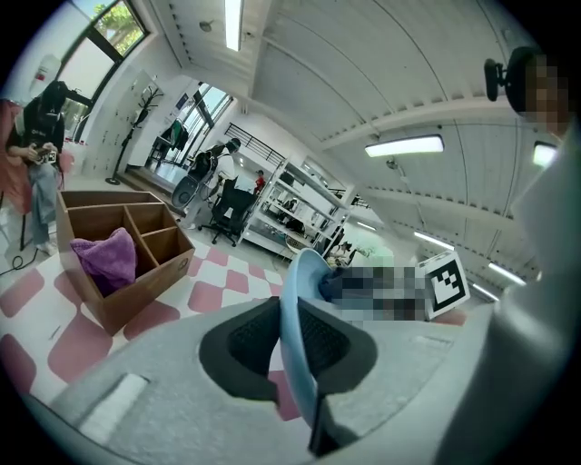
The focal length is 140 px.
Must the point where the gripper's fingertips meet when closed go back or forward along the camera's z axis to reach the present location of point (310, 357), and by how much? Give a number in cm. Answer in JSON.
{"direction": "back", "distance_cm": 4.0}

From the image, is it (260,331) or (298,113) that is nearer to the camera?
(260,331)

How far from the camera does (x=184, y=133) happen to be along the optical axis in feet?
9.55

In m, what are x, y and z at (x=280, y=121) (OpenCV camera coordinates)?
(-0.107, -2.316, 2.460)

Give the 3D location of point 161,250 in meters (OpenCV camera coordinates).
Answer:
(-0.238, 0.038, 0.207)

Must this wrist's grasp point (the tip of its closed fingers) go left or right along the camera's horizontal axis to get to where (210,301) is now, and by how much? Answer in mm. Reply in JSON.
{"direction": "left", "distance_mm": 158}

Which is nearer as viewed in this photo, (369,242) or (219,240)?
(369,242)

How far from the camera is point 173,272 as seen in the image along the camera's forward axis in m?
0.20

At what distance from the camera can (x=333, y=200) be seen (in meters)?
3.14

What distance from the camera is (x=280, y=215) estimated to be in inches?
133.73

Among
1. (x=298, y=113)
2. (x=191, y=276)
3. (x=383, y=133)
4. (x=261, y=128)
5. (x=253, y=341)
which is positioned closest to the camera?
(x=253, y=341)

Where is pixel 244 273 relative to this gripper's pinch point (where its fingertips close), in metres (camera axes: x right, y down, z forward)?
(-0.133, 0.078, 0.285)

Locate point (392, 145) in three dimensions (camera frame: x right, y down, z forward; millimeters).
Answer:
(1370, -1090, 1336)

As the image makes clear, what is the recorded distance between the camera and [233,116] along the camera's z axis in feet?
14.96

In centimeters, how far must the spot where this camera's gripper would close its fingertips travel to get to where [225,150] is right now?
200.2

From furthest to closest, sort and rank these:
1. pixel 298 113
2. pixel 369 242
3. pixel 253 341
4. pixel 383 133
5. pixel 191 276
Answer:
pixel 298 113 → pixel 383 133 → pixel 369 242 → pixel 191 276 → pixel 253 341

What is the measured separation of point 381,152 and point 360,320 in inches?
91.62

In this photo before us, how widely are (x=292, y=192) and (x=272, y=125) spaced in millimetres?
4103

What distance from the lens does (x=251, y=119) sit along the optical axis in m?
4.68

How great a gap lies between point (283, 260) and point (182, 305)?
115.60 inches

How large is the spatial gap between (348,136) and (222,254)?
8.785 feet

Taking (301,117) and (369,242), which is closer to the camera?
(369,242)

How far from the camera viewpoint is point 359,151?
90.39 inches

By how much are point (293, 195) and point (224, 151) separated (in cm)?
163.3

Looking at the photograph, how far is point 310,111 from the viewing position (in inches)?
79.99

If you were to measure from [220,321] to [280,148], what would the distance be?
6130 millimetres

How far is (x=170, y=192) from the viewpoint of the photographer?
209.4 cm
